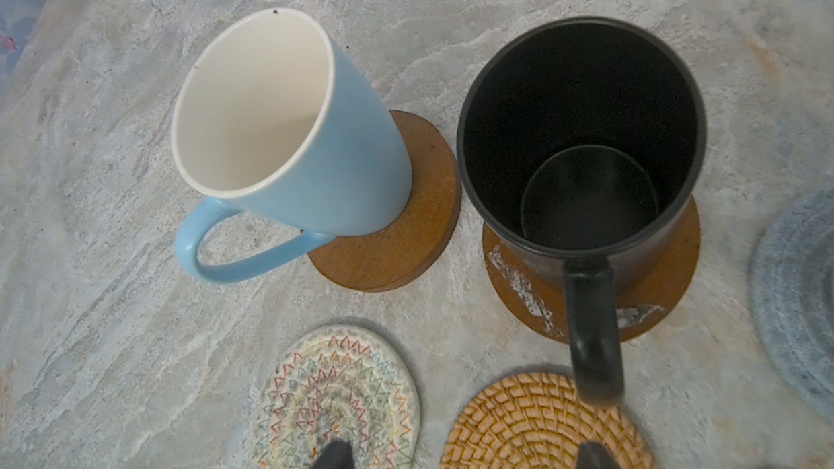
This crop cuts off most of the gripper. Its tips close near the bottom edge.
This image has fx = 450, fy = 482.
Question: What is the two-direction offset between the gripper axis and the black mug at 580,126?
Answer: I'd say 6.1 cm to the right and 2.0 cm up.

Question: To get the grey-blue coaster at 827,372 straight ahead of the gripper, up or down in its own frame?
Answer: To aim directly at the grey-blue coaster at 827,372, the end effector must shift, in its own frame, down.

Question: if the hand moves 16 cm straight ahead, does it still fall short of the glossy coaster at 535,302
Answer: No

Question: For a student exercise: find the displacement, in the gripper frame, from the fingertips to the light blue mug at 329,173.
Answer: 5.4 cm to the left, 1.3 cm up and 11.6 cm forward in the hand's frame.

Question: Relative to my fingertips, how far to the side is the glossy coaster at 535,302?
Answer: 3.9 cm to the right.

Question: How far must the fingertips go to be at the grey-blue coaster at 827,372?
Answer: 18.3 cm.

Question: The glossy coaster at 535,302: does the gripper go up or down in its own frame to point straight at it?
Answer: To aim directly at the glossy coaster at 535,302, the end effector must shift, in its own frame, down.

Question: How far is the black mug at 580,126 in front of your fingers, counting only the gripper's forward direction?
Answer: Close to 15.5 cm.

